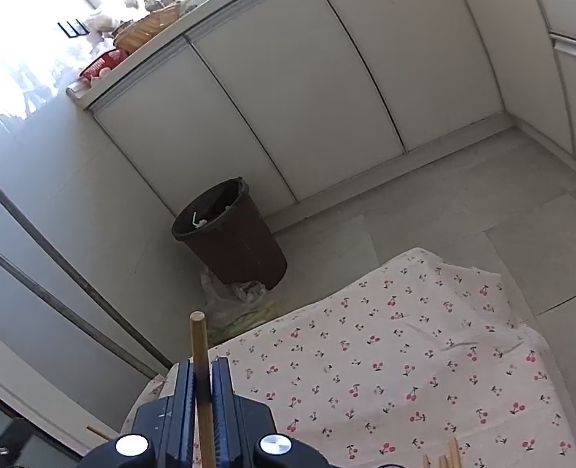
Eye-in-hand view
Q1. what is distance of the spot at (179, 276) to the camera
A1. 116.6 cm.

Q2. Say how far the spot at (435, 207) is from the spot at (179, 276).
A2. 82.2 cm.

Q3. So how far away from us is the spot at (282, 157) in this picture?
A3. 119.3 cm.

